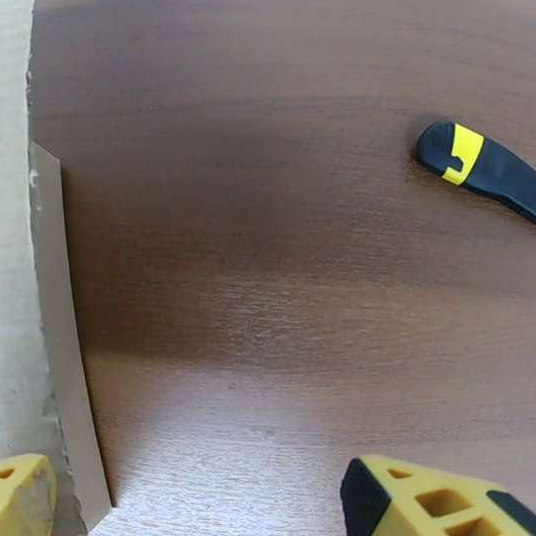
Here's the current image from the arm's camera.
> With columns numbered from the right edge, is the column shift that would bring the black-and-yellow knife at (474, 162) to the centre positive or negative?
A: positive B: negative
A: positive
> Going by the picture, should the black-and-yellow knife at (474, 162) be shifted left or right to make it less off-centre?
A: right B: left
B: left
